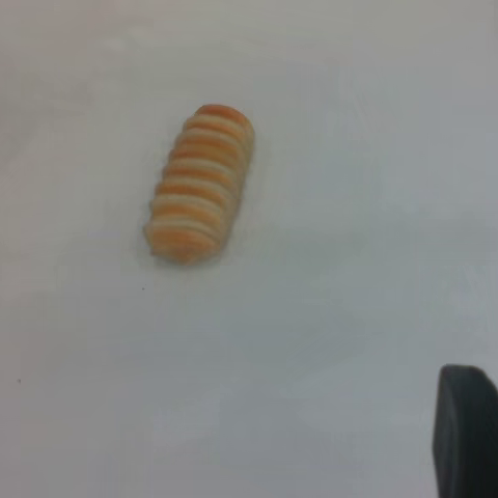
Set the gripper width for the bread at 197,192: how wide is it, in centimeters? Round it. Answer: About 6 cm.
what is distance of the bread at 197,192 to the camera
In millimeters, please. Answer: About 471 mm.
